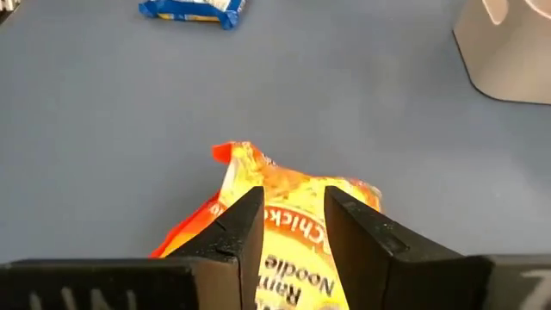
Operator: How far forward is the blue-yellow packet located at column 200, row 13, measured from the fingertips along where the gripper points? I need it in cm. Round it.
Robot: 25 cm
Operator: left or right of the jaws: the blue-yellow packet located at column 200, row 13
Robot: left
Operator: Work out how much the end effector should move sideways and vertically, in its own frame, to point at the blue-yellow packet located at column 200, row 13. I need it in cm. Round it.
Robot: 9 cm to the left, then 9 cm up
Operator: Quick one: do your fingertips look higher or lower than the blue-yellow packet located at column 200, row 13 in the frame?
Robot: lower
